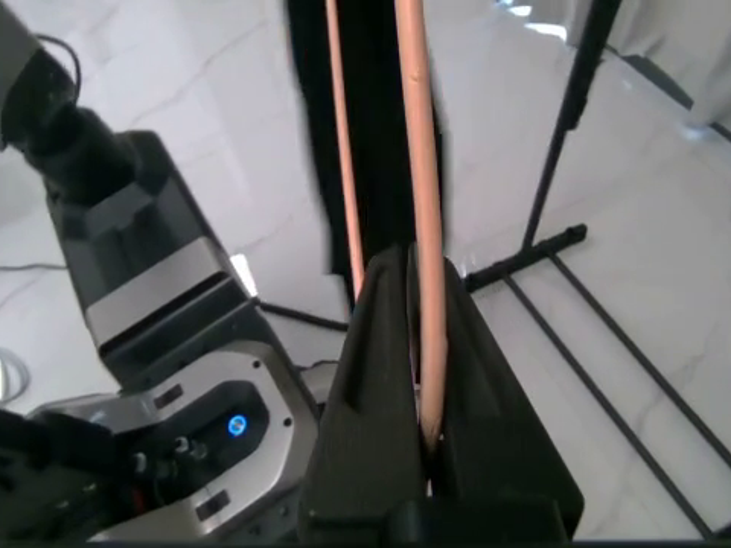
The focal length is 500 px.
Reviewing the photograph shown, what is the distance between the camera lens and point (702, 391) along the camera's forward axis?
3.666ft

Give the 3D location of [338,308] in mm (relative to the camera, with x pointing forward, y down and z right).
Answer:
(1294, 89, -69)

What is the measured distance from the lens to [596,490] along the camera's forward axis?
1022 millimetres

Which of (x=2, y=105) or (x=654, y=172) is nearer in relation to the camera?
(x=2, y=105)

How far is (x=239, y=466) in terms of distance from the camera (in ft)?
1.306

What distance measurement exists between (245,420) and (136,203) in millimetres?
282

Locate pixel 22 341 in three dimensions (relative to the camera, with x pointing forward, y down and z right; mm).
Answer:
(1308, 181, -918)

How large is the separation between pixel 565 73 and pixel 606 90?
155 millimetres

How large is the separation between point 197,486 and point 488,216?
119.0cm

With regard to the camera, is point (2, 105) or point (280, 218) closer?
point (2, 105)

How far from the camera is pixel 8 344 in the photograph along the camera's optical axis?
4.285ft

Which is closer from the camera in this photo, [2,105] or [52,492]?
[52,492]

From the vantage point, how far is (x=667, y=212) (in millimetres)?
1393

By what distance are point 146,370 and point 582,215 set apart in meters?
1.281

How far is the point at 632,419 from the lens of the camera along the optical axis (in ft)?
3.601

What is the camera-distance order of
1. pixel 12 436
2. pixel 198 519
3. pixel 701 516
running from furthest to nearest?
1. pixel 701 516
2. pixel 198 519
3. pixel 12 436

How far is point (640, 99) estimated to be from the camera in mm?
1645

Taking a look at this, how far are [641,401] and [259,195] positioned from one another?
1170 millimetres

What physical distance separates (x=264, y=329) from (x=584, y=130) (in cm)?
145.9

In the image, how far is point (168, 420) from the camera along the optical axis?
434mm

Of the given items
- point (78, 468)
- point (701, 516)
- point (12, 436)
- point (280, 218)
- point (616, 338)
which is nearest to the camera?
point (12, 436)

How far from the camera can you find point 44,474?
0.999ft

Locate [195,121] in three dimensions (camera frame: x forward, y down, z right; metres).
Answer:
(1.740, -0.541, -0.599)
